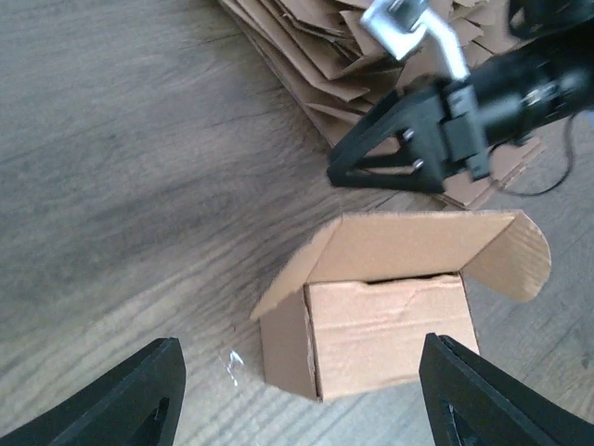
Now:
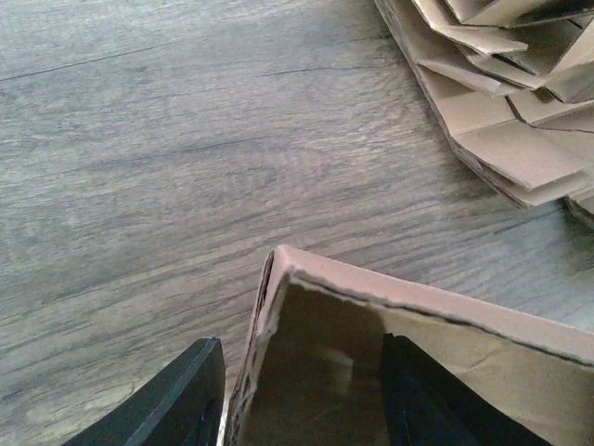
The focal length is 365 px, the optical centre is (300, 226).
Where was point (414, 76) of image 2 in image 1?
[305, 113]
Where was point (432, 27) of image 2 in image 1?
[312, 84]
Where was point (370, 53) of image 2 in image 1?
[273, 101]
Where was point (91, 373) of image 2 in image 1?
hidden
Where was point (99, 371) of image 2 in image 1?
hidden
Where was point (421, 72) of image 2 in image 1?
[309, 110]
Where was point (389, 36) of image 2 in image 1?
[282, 87]
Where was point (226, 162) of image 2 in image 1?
[196, 194]
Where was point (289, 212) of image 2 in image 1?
[247, 220]
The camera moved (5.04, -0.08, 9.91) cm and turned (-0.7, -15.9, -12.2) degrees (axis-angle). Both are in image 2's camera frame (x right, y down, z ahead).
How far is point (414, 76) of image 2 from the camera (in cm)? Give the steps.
In image 1: (305, 113)
Lens distortion: small
Corrected for the turn = (305, 113) rotated by (0.7, 15.9, 12.2) degrees = (435, 117)
Disparity in y = 117 - 76 = 41 px
Pixels from centre = 117 - 226 = -109 px
Depth = (focal length * move down - pixels from centre * move ahead) / disparity = (365 * (-0.08) - (-109) * 9.91) / 41 = (-29.2 - (-1080.19)) / 41 = 1050.99 / 41 = 25.6 cm
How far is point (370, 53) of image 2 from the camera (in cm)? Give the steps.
In image 1: (273, 101)
Lens distortion: small
Corrected for the turn = (273, 101) rotated by (0.7, 15.9, 12.2) degrees = (404, 100)
Disparity in y = 100 - 53 = 47 px
Pixels from centre = 100 - 226 = -126 px
Depth = (focal length * move down - pixels from centre * move ahead) / disparity = (365 * (-0.08) - (-126) * 9.91) / 47 = (-29.2 - (-1248.66)) / 47 = 1219.46 / 47 = 25.9 cm
